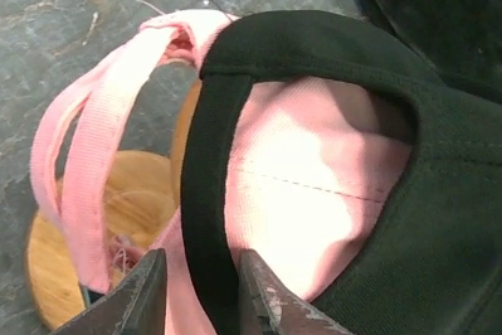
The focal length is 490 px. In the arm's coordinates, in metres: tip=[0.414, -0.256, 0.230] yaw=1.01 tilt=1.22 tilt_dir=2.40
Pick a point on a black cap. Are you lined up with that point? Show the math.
Black cap: at (481, 257)
Going straight down, the gripper lands at: (199, 257)
Offset right in the image ≈ 0.091 m
Offset up in the image ≈ 0.002 m
Image right, in the arm's axes = (cos(yaw), sin(yaw)) = (cos(1.01), sin(1.01)) = (0.532, 0.847)
Image up, in the arm's axes = (-sin(yaw), cos(yaw)) = (-0.847, 0.532)
Move = offset right × image right + offset up × image up = 0.091 × (0.532, 0.847) + 0.002 × (-0.847, 0.532) = (0.047, 0.078) m
Target = tip + move = (0.414, -0.256) + (0.047, 0.078) = (0.461, -0.178) m
Length of the move = √(0.047² + 0.078²) = 0.091 m
Lined up (within 0.02 m)? 0.091 ≥ 0.02, so no
